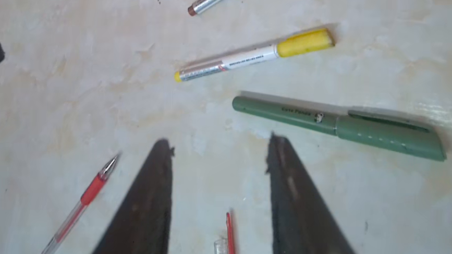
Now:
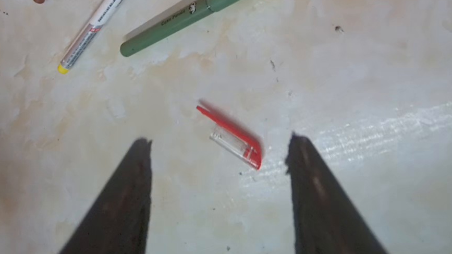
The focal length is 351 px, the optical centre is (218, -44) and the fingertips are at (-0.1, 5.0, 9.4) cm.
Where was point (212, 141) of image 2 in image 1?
[264, 244]
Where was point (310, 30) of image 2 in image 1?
[424, 227]
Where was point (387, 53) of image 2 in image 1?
out of view
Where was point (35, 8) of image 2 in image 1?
[183, 15]
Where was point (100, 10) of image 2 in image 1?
[235, 57]
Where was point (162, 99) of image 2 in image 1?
[242, 168]
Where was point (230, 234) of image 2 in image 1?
out of view
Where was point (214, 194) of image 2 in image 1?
out of view
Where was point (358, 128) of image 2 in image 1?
out of view
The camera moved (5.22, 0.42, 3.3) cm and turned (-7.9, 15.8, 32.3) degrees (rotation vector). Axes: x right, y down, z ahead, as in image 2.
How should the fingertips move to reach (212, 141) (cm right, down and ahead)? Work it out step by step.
Same point in image 1: (264, 244)
Lens distortion: small, but non-square pixels can throw off triangulation
Depth by eye: about 23.8 cm
Right of the camera: about -0.4 cm
Down from the camera: about 11.8 cm
From the fingertips = (right, down, depth) - fingertips = (-0.4, 11.8, 23.8) - (-0.1, 5.0, 9.4) = (-0.3, 6.8, 14.4) cm
Between the fingers? no
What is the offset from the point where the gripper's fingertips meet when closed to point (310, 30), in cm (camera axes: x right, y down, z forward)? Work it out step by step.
Same point in image 1: (424, 227)
Lens distortion: small, but non-square pixels can throw off triangulation
Depth by eye: about 20.6 cm
Right of the camera: about 5.4 cm
Down from the camera: about 4.1 cm
From the fingertips = (right, down, depth) - fingertips = (5.4, 4.1, 20.6) - (-0.1, 5.0, 9.4) = (5.5, -0.9, 11.2) cm
Between the fingers? no
